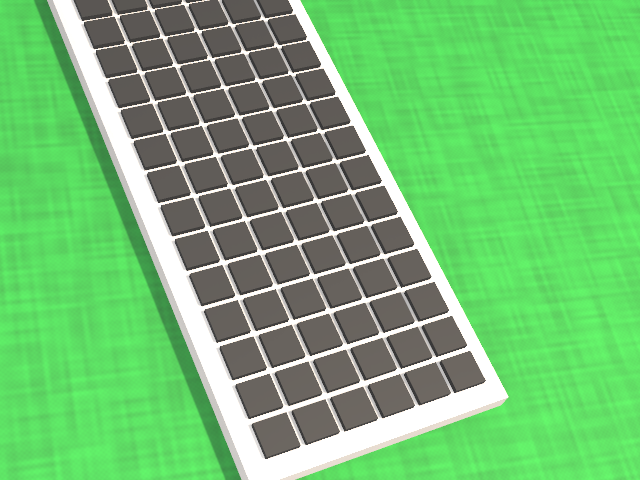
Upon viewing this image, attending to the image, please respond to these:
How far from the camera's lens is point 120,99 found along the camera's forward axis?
1.803ft

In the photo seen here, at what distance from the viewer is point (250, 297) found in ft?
1.673

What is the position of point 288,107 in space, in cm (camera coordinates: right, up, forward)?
(-1.6, 6.7, 57.1)

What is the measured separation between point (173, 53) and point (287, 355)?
17.6cm

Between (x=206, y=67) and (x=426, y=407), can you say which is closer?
(x=426, y=407)

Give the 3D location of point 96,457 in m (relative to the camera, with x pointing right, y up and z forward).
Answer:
(-0.094, -0.092, 0.473)

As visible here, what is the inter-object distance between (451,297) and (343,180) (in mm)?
79

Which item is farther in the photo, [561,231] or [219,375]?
[561,231]

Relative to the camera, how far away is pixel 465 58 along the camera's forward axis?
641 mm

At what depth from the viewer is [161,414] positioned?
0.490 meters

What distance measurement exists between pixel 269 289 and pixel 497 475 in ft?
0.440

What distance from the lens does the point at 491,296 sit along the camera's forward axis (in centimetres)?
56.1

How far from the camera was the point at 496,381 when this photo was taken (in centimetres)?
52.1

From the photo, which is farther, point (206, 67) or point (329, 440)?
point (206, 67)

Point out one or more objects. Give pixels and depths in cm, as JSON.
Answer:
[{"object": "keyboard", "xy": [275, 231], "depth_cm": 53.1}]

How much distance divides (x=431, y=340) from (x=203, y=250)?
0.113m

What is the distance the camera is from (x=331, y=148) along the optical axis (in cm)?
56.7

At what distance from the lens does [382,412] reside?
1.627 feet
